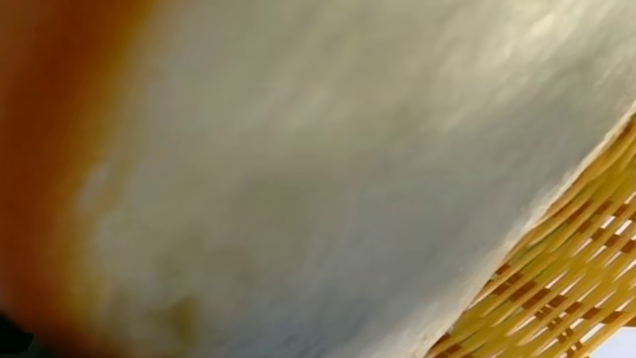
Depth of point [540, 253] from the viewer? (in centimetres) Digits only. 16.0
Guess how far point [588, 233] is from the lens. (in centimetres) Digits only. 15.9
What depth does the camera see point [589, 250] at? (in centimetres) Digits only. 15.8
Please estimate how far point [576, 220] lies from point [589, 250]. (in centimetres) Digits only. 0.8
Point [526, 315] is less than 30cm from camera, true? yes
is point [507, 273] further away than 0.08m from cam yes
